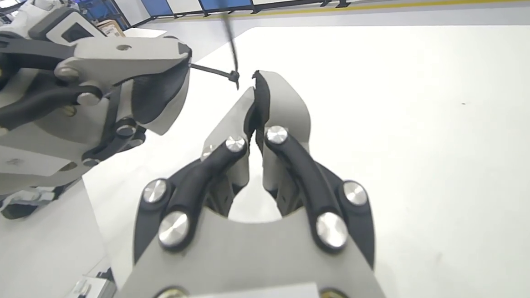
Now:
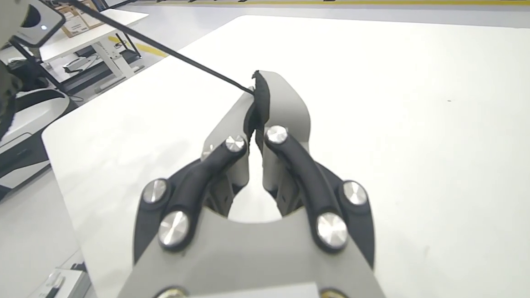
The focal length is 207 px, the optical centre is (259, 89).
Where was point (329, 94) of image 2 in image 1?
[338, 101]
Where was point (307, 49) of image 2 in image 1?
[316, 57]
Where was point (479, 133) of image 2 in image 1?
[495, 137]
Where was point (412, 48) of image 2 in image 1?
[424, 51]
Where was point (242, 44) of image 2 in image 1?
[253, 55]
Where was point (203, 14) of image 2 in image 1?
[217, 27]
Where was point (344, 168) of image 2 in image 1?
[351, 173]
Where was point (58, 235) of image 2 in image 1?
[85, 243]
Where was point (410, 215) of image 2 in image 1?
[421, 221]
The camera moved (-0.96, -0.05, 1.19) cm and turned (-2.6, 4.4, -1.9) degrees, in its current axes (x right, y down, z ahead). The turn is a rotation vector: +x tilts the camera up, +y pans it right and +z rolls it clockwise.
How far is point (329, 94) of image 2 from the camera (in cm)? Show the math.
In image 1: (338, 101)
Lens distortion: small
With the camera's turn undone = (338, 101) rotated by (2.6, -4.4, 1.9) degrees = (320, 94)
Disparity in x = 320 - 329 = -9 px, too small to triangulate
Estimated depth ≈ 30.4 cm
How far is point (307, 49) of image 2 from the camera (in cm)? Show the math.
In image 1: (316, 57)
Lens distortion: small
With the camera's turn undone = (316, 57) rotated by (2.6, -4.4, 1.9) degrees = (301, 50)
Disparity in x = 301 - 307 = -6 px, too small to triangulate
Estimated depth ≈ 41.7 cm
